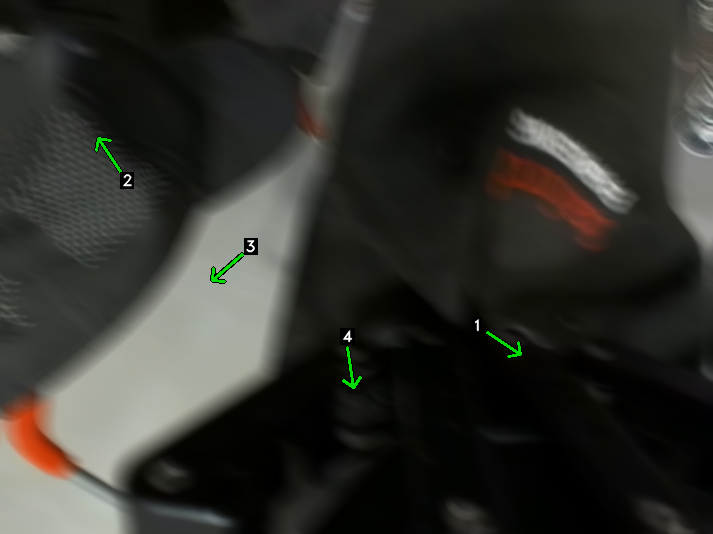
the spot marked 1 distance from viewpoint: 120mm.
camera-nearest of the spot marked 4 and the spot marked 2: The spot marked 4.
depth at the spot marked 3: 824mm.
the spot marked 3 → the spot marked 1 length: 749mm.
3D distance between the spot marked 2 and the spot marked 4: 181mm.
